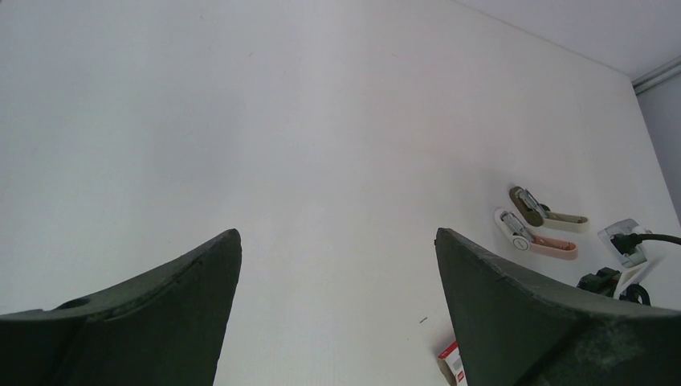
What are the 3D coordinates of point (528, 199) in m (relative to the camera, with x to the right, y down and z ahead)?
(0.274, 0.005, 0.512)

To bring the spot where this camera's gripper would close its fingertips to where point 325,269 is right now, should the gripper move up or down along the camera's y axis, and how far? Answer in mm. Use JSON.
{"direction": "down", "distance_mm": 63}

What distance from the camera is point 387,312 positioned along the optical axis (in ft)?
1.278

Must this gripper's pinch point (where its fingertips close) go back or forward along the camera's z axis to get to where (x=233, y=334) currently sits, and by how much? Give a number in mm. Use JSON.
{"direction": "forward", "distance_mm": 174}

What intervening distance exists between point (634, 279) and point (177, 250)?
44.8cm

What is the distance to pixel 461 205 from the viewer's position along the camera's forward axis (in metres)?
0.481

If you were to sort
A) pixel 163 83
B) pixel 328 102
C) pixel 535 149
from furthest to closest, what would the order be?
pixel 535 149 > pixel 328 102 > pixel 163 83

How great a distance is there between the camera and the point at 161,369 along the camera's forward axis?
0.271 ft

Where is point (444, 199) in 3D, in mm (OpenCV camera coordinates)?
(138, 5, 472)

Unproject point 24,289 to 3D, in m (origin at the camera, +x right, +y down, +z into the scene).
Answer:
(-0.256, 0.075, 0.275)

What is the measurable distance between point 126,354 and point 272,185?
0.319 metres

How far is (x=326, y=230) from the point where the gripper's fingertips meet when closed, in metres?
0.244

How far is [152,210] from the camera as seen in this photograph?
329mm

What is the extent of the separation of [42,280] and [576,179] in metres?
0.737

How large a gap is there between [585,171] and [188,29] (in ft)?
2.215

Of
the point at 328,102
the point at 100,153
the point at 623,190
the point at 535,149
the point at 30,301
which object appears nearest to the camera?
the point at 30,301

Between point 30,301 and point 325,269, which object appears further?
point 325,269

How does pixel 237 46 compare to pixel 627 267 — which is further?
pixel 237 46

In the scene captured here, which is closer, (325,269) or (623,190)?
(325,269)

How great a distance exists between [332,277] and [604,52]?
2.655ft

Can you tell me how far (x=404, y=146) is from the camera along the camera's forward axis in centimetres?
47.4

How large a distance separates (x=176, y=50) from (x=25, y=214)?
0.220 metres

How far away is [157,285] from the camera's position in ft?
0.281

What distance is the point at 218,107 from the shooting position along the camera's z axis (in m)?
0.387

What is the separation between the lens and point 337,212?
40.4 cm

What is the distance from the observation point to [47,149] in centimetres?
31.1

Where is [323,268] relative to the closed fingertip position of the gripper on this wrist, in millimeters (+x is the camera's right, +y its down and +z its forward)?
(-20, 62, 227)
